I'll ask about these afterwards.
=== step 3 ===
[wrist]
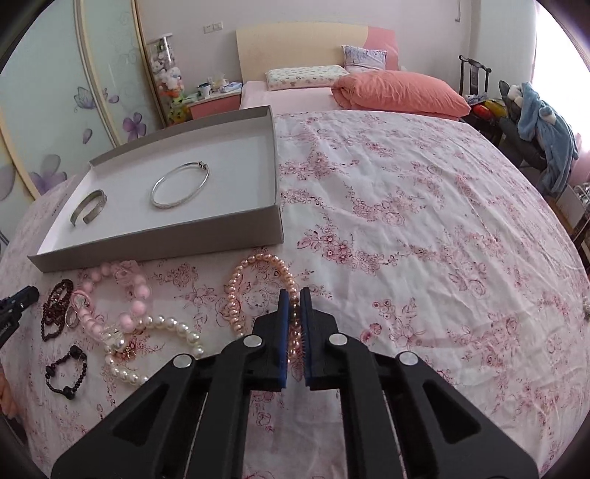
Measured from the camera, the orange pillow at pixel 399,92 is 820 millimetres away.
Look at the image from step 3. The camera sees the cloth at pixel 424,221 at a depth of 160 millimetres.
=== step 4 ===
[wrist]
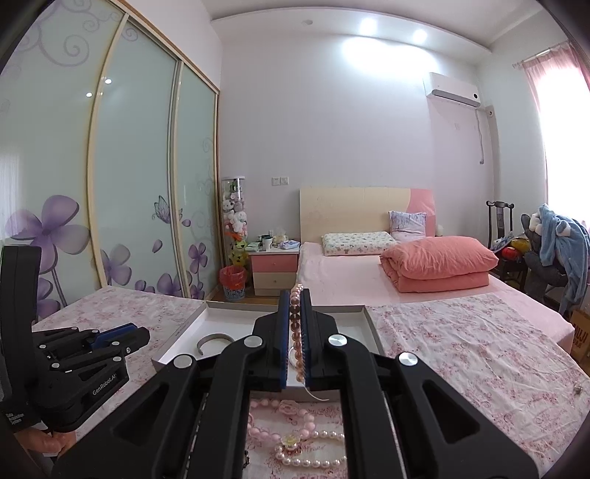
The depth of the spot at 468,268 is 1009 millimetres.
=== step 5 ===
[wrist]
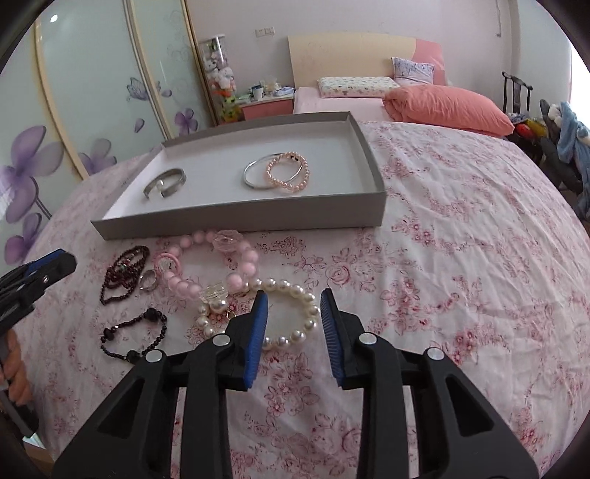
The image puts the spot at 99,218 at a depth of 209 millimetres.
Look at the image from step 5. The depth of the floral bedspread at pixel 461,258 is 142 millimetres.
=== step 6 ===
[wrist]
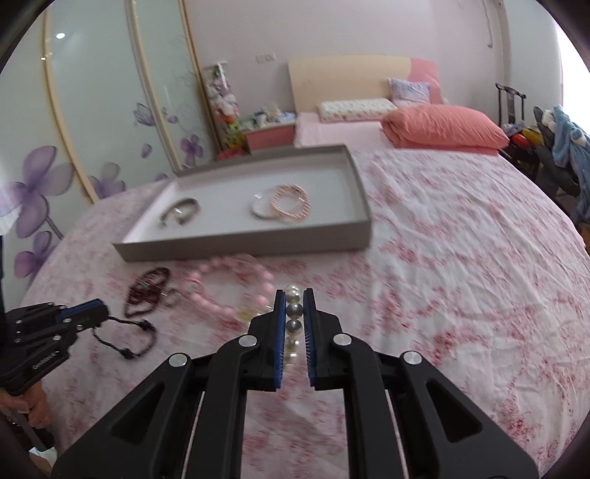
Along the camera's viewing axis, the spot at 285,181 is 334 millimetres out.
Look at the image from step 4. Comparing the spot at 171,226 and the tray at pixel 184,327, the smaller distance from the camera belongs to the tray at pixel 184,327.
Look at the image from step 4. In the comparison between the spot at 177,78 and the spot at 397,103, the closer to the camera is the spot at 177,78.
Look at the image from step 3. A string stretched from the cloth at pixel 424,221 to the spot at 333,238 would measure 78 millimetres.
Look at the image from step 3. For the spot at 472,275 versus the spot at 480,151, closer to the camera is the spot at 472,275.
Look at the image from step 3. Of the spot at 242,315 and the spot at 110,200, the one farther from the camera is the spot at 110,200.
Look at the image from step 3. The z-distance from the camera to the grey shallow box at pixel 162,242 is 135 millimetres.
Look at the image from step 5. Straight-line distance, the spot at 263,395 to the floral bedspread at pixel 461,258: 168 millimetres.
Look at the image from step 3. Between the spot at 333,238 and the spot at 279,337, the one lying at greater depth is the spot at 333,238.
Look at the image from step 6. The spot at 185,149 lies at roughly 1615 millimetres from the camera.
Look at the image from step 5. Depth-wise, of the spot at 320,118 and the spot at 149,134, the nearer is the spot at 320,118.
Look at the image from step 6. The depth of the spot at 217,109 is 1808 millimetres.
